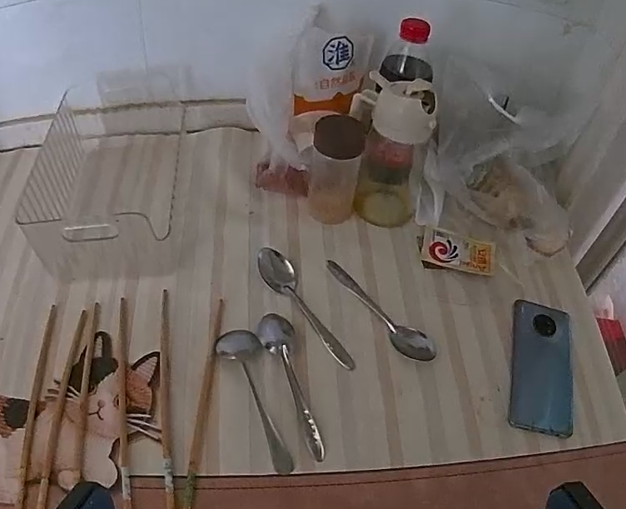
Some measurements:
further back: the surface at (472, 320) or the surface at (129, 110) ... surface at (129, 110)
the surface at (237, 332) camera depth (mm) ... 490
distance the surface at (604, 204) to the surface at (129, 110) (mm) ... 655
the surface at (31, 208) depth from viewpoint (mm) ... 469
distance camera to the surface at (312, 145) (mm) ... 563
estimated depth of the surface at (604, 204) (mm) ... 624
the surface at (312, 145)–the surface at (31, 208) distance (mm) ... 308
